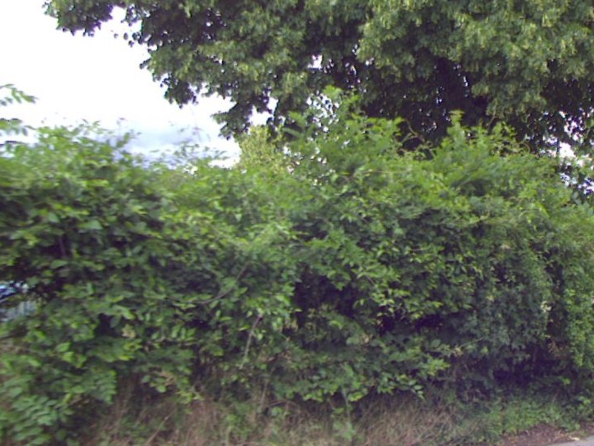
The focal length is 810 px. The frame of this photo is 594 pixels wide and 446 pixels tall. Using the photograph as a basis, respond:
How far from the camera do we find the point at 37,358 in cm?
426

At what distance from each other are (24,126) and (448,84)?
7303 mm

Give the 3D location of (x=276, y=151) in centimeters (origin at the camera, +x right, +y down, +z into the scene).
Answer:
(-13, -48, 565)

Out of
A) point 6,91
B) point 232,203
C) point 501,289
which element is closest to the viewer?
point 6,91

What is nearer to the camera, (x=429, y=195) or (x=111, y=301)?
(x=111, y=301)

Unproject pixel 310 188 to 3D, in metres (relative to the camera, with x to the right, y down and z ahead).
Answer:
(0.09, -0.21, 5.25)

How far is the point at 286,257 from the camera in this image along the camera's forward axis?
4.97 meters

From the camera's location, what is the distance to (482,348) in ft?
19.3

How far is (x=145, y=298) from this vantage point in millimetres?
4528

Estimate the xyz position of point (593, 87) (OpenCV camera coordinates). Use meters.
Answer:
(3.92, -1.72, 10.70)

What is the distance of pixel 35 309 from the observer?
4.13 meters

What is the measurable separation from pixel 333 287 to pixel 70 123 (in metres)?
2.17

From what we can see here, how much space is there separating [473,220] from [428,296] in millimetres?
664

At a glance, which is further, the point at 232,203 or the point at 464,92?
the point at 464,92

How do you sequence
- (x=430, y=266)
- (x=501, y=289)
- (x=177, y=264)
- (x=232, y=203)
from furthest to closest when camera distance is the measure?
(x=501, y=289)
(x=430, y=266)
(x=232, y=203)
(x=177, y=264)

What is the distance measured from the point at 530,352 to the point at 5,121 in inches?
184

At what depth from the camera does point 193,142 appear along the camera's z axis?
4.98 metres

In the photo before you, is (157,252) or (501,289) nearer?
(157,252)

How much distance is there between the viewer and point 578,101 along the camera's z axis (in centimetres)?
1070

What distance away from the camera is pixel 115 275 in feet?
14.4

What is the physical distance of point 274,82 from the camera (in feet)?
31.3

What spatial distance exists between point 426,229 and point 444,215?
6.1 inches

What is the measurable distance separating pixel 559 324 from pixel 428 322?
3.94ft
